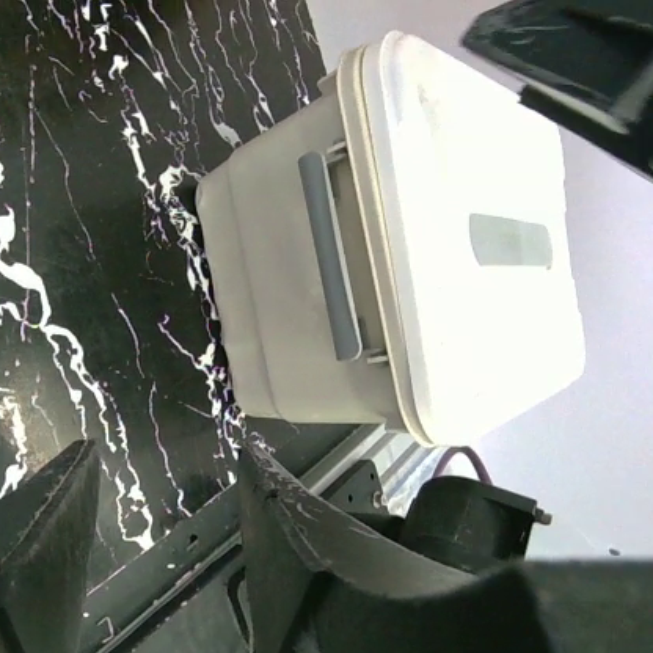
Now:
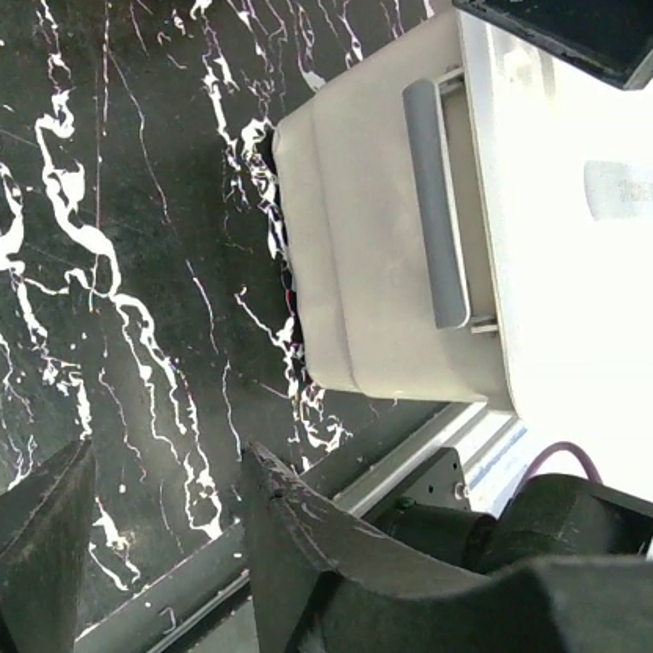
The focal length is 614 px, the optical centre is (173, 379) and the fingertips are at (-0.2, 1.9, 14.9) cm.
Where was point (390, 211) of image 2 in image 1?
[297, 260]
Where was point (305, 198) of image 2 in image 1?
[226, 248]
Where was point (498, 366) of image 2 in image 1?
[391, 391]
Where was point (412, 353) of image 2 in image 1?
[321, 383]
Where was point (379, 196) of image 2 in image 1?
[288, 248]
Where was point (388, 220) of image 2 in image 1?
[296, 268]
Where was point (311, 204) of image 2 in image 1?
[232, 254]
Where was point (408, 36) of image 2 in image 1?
[304, 112]
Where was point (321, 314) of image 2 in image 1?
[244, 351]
